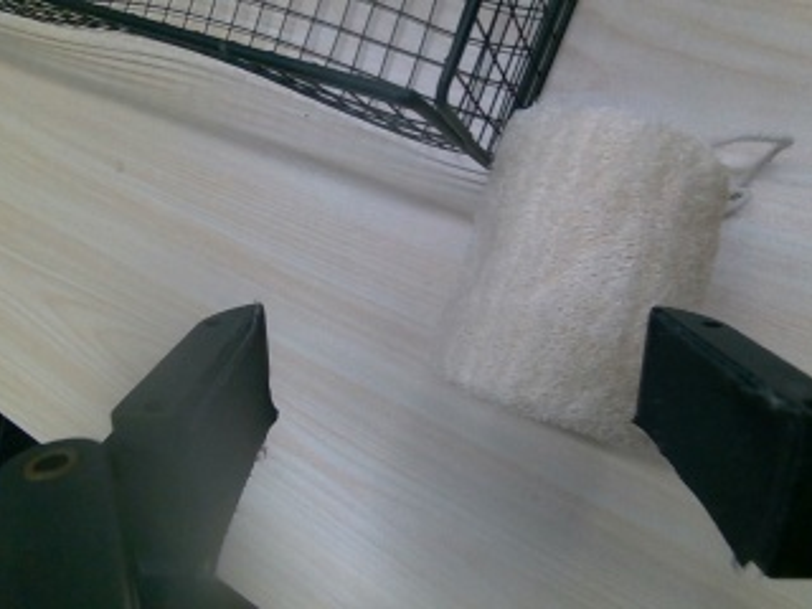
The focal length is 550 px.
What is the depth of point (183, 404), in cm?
6.9
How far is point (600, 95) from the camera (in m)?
0.182
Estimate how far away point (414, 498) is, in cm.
20.7
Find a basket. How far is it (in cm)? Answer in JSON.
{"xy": [407, 44], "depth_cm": 20.8}
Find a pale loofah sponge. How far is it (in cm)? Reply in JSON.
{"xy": [602, 214], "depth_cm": 12.7}
